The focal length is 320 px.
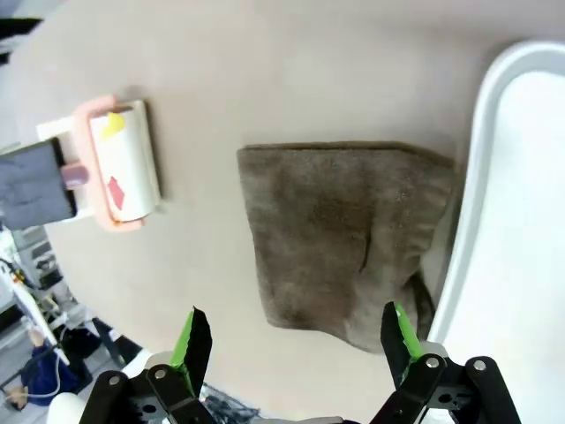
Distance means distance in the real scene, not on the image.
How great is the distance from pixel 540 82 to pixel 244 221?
25.5 cm

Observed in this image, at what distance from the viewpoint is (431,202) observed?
18.8 cm

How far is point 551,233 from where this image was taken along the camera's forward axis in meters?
0.162

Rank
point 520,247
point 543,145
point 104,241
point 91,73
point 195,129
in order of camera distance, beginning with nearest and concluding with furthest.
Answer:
point 543,145 < point 520,247 < point 195,129 < point 91,73 < point 104,241

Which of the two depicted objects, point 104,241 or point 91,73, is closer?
point 91,73

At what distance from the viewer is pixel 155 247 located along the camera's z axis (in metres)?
0.376

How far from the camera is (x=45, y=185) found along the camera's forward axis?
0.842 feet

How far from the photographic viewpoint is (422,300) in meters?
0.223

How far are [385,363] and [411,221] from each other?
0.530 ft

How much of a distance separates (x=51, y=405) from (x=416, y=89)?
0.954 meters

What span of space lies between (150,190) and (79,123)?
100 millimetres

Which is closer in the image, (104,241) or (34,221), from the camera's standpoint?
(34,221)

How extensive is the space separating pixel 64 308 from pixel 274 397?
6.811 feet

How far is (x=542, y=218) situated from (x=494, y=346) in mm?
117

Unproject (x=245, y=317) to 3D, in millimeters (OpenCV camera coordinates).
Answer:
(-40, 109, 345)

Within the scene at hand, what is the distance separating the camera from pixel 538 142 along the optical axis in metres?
0.147

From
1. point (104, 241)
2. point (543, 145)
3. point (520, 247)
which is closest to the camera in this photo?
point (543, 145)

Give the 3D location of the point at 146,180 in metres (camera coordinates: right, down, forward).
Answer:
(-0.134, -0.038, 0.296)

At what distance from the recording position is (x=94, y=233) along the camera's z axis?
453mm

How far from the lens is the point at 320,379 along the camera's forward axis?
1.092 ft

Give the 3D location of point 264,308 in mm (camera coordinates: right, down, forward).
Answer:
(-18, 88, 307)

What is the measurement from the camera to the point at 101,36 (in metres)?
0.282
